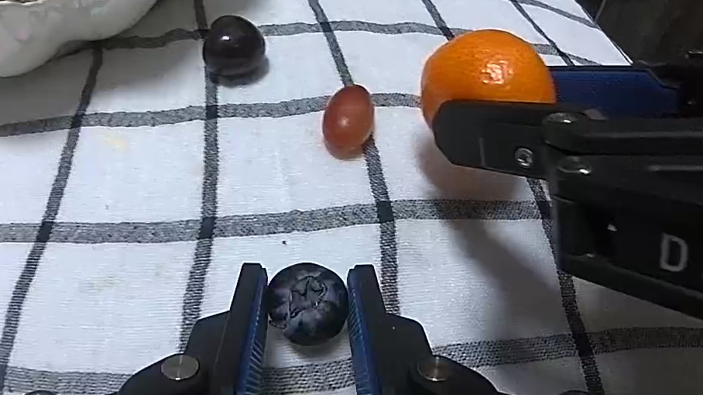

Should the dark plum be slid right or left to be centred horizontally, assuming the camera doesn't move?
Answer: Right.
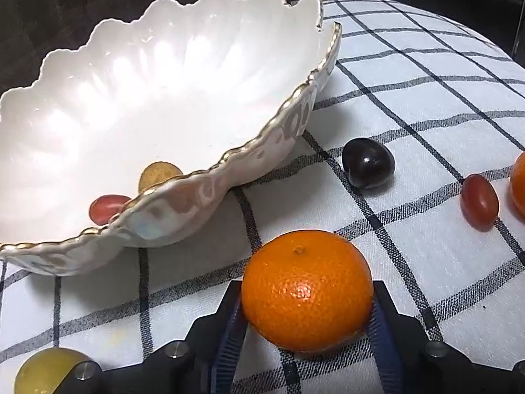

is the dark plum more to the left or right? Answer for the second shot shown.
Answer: Right.
